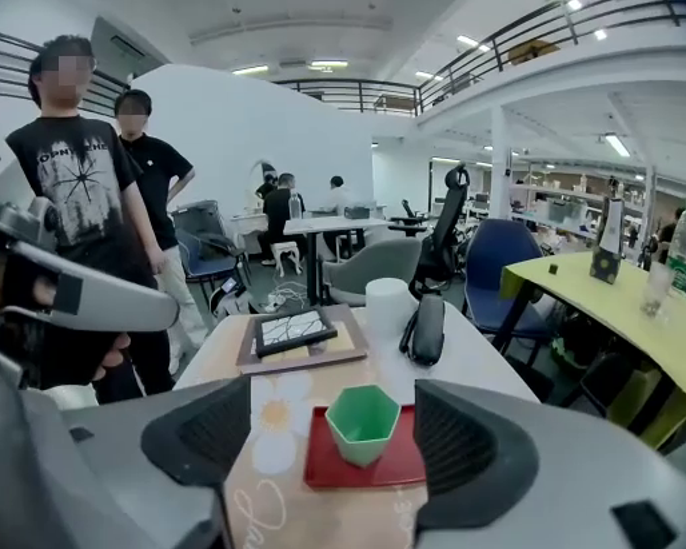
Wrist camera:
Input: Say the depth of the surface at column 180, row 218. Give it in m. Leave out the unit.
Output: 1.898
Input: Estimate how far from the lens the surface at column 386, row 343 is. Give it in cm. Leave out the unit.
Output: 38.5
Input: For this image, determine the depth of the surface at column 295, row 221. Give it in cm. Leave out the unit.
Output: 127.9
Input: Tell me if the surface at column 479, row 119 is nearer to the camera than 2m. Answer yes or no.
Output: No.
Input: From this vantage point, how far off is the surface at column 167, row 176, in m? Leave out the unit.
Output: 0.889
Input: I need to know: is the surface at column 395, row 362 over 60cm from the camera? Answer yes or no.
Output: No.
